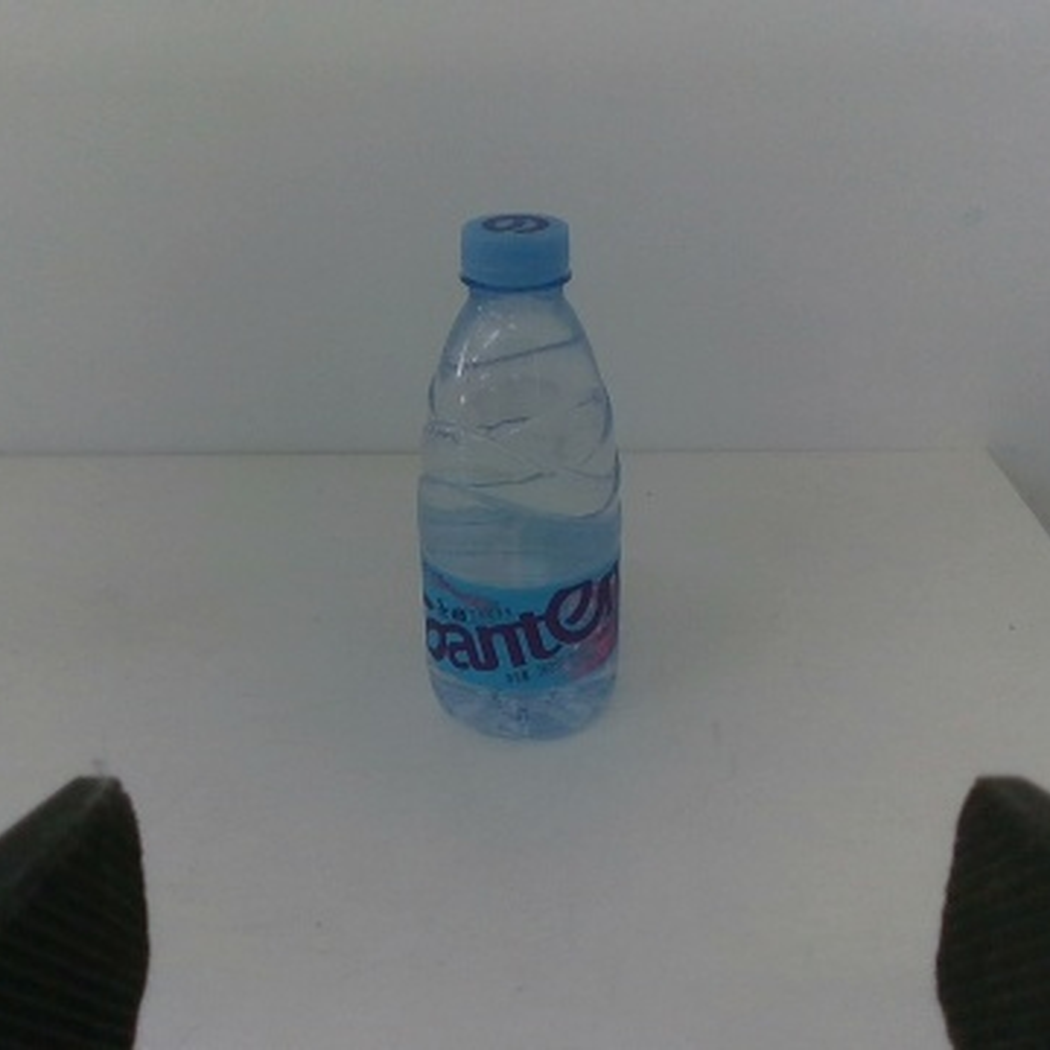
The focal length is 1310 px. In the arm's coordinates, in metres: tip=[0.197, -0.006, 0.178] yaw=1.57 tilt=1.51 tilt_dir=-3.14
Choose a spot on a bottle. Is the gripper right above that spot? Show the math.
Bottle: pixel (517, 479)
Spot straight below the gripper: below the picture
Gap right in the picture ≈ 0.004 m
Gap up in the picture ≈ 0.277 m
Picture right, in the arm's axes = (cos(yaw), sin(yaw)) = (cos(1.57), sin(1.57)) = (0.001, 1.000)
Picture up, in the arm's axes = (-sin(yaw), cos(yaw)) = (-1.000, 0.001)
Move = gap right × picture right + gap up × picture up = 0.004 × (0.001, 1.000) + 0.277 × (-1.000, 0.001) = (-0.277, 0.004) m
New position = tip + move = (0.197, -0.006) + (-0.277, 0.004) = (-0.080, -0.002) m
Length of the move = √((-0.277)² + 0.004²) = 0.277 m
Lined up (within 0.02 m)? 0.277 ≥ 0.02, so no
